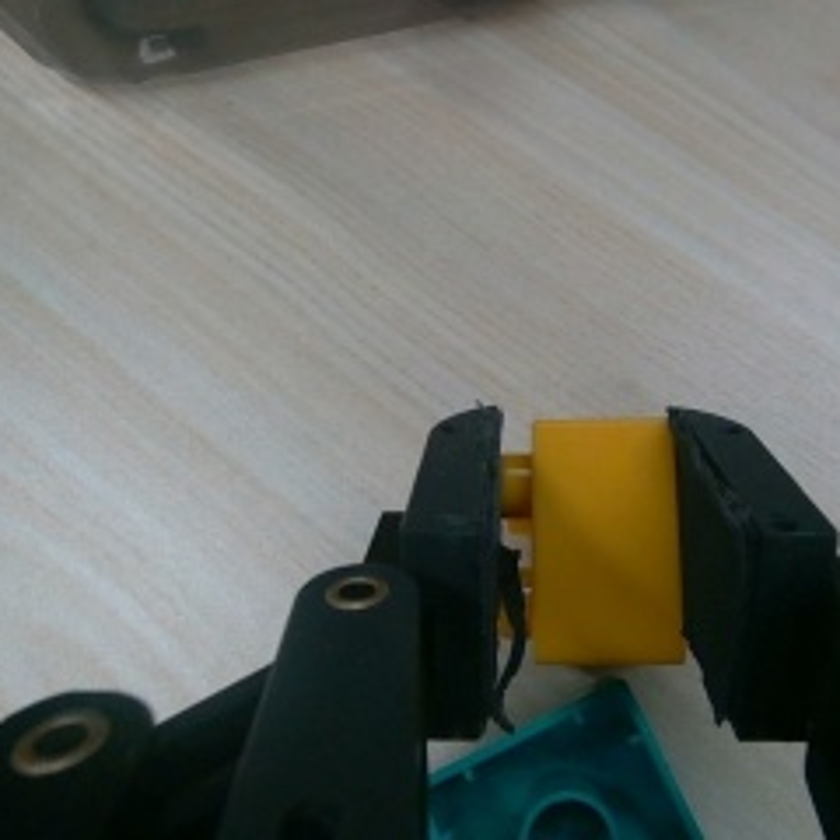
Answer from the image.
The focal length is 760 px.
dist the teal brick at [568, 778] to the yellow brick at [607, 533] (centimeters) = 3.4
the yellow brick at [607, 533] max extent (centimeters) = 3.0
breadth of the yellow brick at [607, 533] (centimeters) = 1.7
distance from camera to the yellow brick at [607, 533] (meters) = 0.092
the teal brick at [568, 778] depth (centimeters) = 10.0
